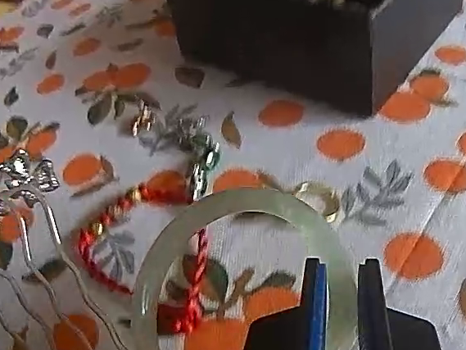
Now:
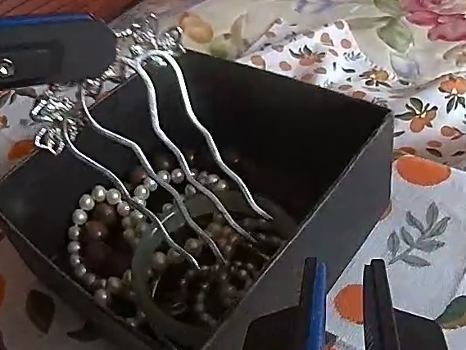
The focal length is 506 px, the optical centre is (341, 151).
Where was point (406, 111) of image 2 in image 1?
hidden
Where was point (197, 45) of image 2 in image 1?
out of view
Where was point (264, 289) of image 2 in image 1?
out of view
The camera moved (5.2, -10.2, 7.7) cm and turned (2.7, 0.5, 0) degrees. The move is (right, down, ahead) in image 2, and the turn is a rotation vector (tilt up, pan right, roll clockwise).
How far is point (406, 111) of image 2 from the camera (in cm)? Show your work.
Match in image 1: hidden, so can't triangulate
Depth ≈ 68.1 cm
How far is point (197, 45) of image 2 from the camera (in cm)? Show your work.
Match in image 1: out of view, so can't triangulate
Depth ≈ 83.4 cm
